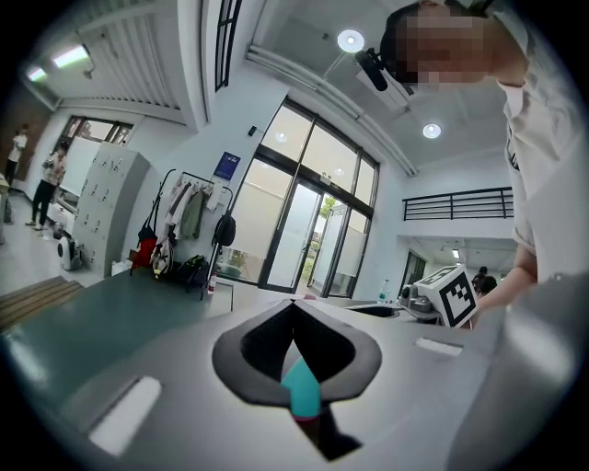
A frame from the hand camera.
The depth of point [389, 221] is 3.67 m.
In this image, the depth of point [215, 168] is roughly 1.89 m.
Along the camera's viewing axis, point [283, 191] is 2.70 m out.
